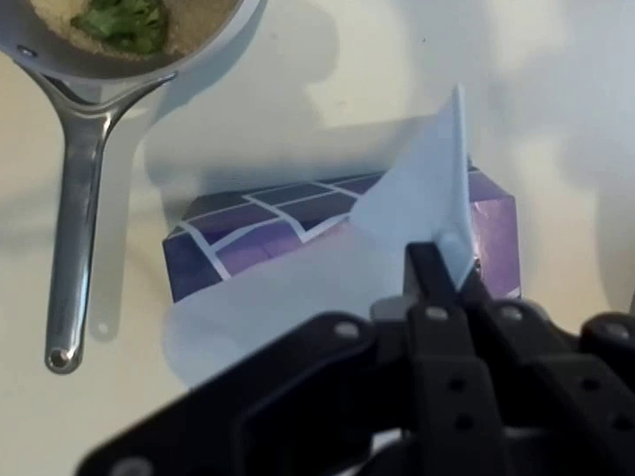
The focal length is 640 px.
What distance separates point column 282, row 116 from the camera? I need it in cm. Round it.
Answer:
51 cm
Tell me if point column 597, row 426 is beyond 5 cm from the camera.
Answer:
Yes
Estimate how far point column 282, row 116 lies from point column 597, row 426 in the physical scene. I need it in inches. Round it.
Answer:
17 in
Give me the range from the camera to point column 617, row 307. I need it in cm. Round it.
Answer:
56 cm
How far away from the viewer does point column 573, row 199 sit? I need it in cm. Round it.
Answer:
53 cm
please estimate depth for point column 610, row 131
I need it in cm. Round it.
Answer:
51 cm
